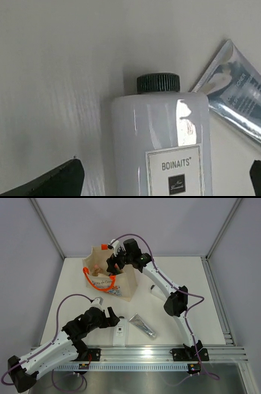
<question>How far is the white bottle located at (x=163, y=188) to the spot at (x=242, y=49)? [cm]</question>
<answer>About 18.0 cm.</answer>
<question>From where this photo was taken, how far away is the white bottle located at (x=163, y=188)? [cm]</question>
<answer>Looks like 21.8 cm.</answer>
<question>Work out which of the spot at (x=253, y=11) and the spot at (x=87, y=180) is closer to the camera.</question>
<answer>Should be the spot at (x=87, y=180).</answer>
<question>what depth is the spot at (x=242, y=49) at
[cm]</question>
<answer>30.9 cm, roughly.</answer>
